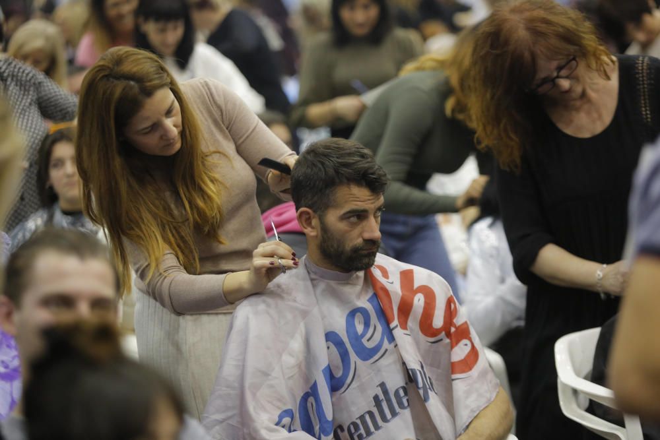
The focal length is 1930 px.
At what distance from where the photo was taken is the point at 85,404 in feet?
7.74

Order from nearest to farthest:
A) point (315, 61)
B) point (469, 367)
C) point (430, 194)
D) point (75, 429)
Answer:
1. point (75, 429)
2. point (469, 367)
3. point (430, 194)
4. point (315, 61)

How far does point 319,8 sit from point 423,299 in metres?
8.54

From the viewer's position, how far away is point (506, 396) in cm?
446

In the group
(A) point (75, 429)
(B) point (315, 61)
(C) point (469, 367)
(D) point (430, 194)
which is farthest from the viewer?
(B) point (315, 61)

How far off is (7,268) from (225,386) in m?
0.87

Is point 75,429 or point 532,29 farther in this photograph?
point 532,29

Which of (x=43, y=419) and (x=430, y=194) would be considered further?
(x=430, y=194)

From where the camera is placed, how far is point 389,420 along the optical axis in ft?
14.2

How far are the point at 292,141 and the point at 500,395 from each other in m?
4.34

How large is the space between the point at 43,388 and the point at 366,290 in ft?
7.22

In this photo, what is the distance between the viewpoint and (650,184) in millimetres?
2168

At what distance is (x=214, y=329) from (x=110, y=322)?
2.14 meters

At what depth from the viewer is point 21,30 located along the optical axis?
8.15 meters

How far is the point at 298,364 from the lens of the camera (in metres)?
4.29

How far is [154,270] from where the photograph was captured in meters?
4.48

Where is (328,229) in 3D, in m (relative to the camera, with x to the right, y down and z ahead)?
(0.00, 0.02, 4.35)

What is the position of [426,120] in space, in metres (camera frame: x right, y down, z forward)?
(0.31, -0.32, 6.18)

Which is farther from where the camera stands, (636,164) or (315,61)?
(315,61)

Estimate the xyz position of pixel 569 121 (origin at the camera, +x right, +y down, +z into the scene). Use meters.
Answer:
(0.63, -0.26, 5.05)

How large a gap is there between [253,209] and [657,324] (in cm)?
287

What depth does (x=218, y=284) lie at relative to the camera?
4.36 meters

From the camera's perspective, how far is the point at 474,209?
26.9 ft
